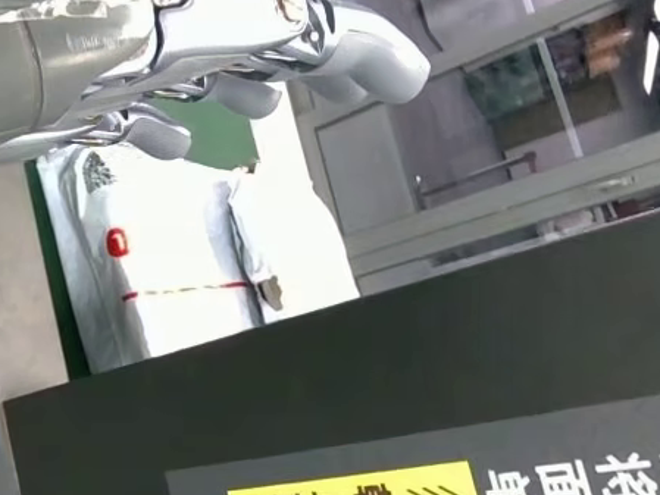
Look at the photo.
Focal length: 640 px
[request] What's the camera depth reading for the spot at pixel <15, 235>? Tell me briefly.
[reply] Approximately 316 millimetres.
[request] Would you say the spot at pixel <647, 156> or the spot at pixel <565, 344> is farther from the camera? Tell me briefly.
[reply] The spot at pixel <647, 156> is the more distant one.
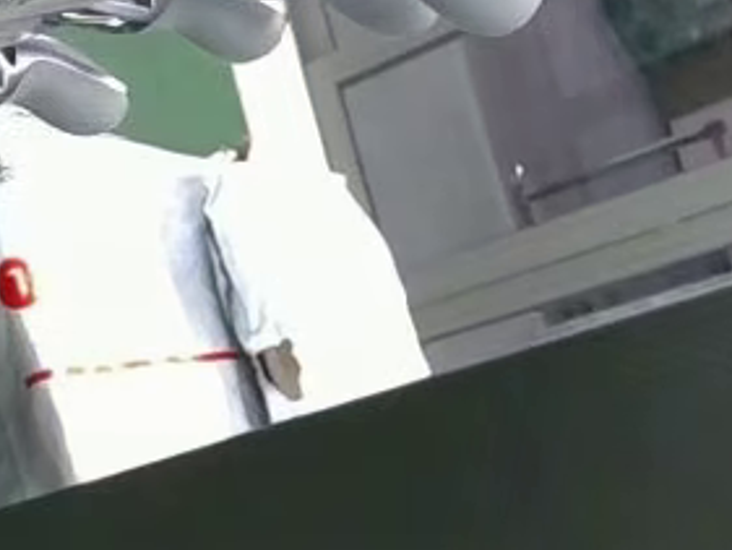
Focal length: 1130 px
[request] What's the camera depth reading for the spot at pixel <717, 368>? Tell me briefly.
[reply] Approximately 195 millimetres.
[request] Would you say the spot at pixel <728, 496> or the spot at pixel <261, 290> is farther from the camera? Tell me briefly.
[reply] The spot at pixel <261, 290> is the more distant one.
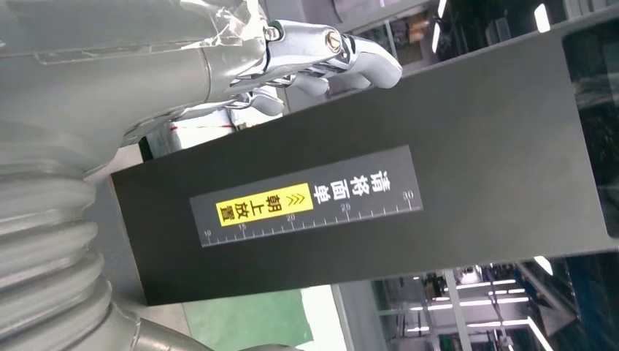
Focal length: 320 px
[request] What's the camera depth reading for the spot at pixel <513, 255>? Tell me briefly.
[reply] Approximately 204 millimetres.
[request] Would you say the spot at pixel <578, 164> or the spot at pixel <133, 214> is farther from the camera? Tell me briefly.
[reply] The spot at pixel <133, 214> is the more distant one.
